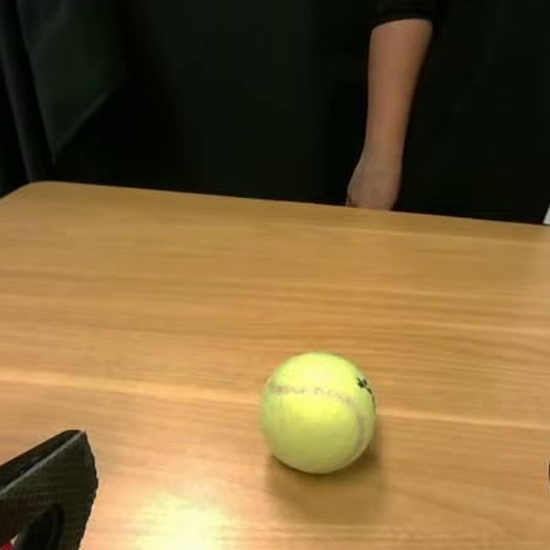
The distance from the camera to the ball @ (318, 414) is 23.9 centimeters.
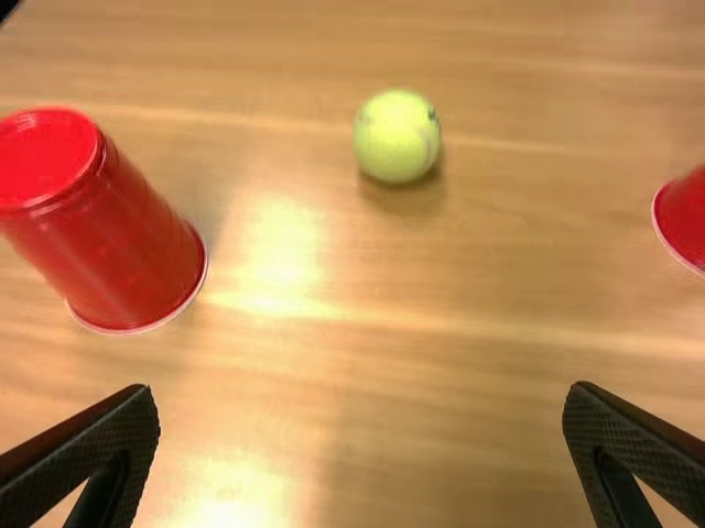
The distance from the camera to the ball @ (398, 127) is 28.2 centimeters.
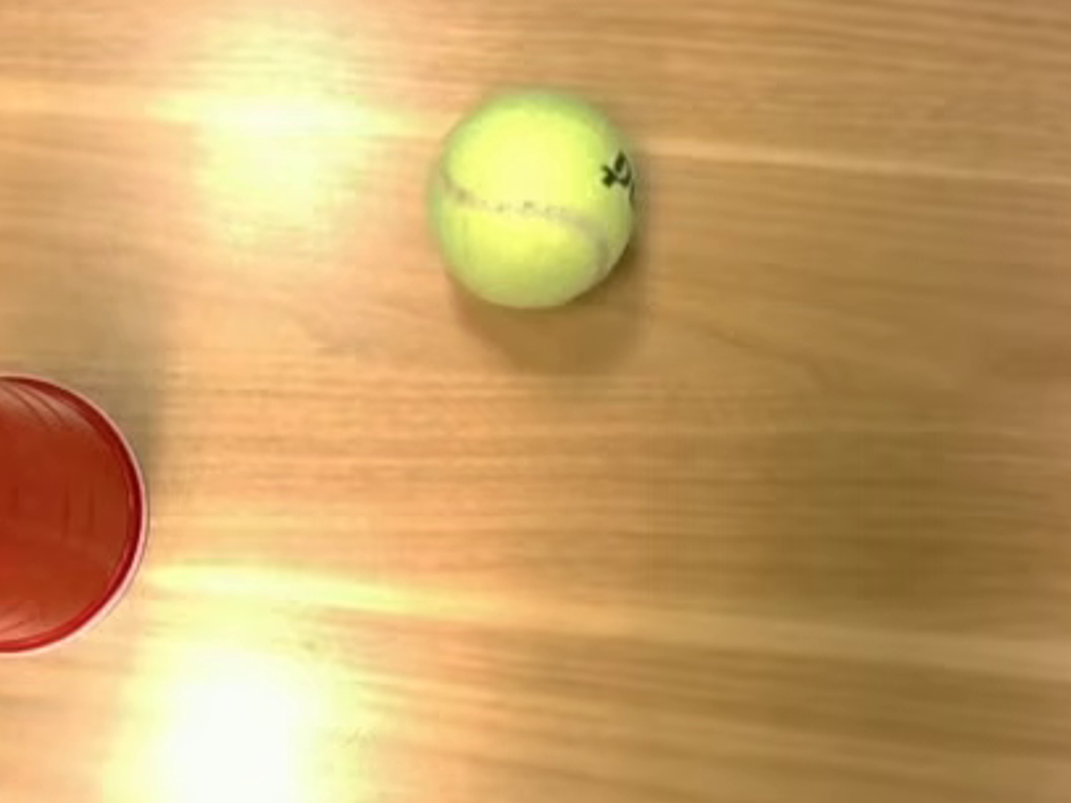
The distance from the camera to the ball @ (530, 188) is 29.0 centimeters.
